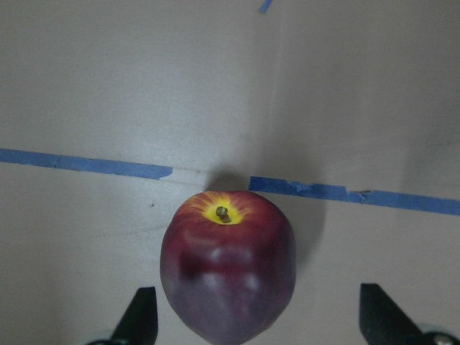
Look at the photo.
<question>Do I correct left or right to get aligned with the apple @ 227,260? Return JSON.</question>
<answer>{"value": "left"}</answer>
